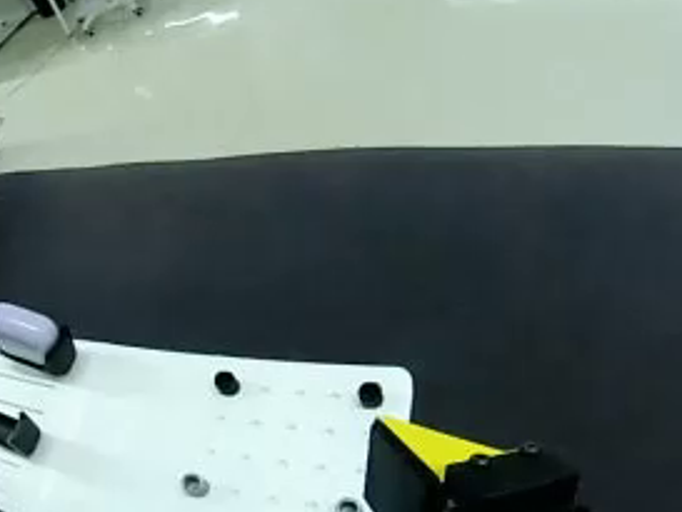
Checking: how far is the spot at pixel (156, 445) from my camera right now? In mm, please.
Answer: 268mm
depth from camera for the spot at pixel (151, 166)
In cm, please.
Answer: 43.6cm
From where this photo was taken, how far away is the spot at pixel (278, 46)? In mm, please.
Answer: 2122mm
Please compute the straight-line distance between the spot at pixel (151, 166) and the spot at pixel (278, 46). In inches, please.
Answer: 73.7in
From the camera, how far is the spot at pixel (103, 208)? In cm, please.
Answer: 41.2cm
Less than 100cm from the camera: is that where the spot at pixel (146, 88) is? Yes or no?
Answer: no
